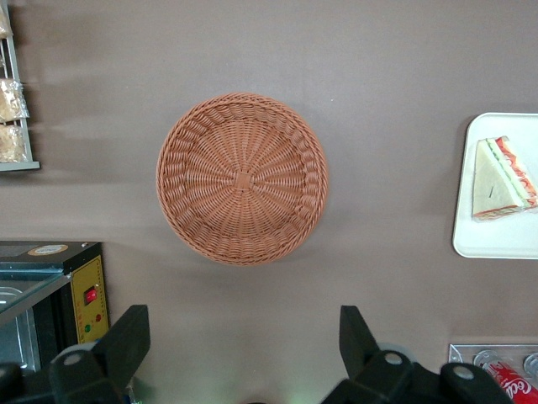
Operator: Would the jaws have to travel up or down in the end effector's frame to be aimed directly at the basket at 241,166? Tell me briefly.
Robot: Go up.
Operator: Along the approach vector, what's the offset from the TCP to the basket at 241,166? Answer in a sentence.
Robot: Along where the gripper points, the separation between its tips and the basket at 241,166 is 0.440 meters.
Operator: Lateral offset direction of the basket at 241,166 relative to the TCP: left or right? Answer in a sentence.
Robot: Compared with the jaws, the basket at 241,166 is off to the left.
